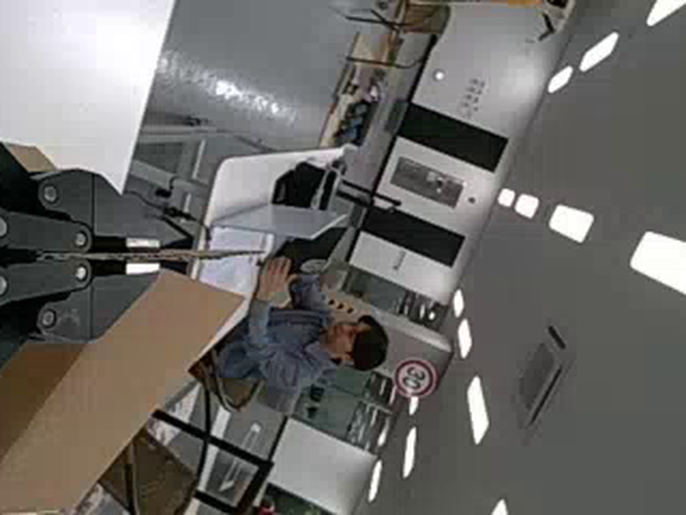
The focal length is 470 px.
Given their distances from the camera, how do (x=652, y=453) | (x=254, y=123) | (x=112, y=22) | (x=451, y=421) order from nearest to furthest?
(x=112, y=22), (x=652, y=453), (x=254, y=123), (x=451, y=421)

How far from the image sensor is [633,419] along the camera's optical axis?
2.632m

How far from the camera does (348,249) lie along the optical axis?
35.140ft

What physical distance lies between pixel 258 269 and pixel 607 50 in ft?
21.366

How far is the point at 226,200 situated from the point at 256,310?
569 mm

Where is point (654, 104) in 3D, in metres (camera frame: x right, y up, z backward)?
(2.748, 1.353, -4.026)

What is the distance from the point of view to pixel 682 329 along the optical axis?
2.533 metres

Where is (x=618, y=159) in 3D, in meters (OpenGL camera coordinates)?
(2.594, 0.920, -4.318)

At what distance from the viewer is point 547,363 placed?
403.6cm

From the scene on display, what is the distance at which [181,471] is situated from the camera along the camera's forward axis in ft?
5.989

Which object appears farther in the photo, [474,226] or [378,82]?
[474,226]

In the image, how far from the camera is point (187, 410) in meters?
3.762

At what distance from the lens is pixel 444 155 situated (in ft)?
32.284

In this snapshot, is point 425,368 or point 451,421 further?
point 451,421

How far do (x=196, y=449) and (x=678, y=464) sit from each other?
3.915 m

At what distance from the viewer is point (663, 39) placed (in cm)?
443.4

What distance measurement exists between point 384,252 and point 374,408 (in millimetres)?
3951

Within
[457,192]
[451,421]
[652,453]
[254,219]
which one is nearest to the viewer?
[254,219]

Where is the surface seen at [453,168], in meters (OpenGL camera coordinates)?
(2.347, 1.894, -9.838)

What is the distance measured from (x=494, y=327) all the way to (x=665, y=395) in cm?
366.1

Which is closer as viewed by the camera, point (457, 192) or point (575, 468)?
point (575, 468)

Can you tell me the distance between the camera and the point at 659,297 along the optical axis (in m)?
2.864

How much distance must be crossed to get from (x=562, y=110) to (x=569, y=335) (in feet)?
15.340
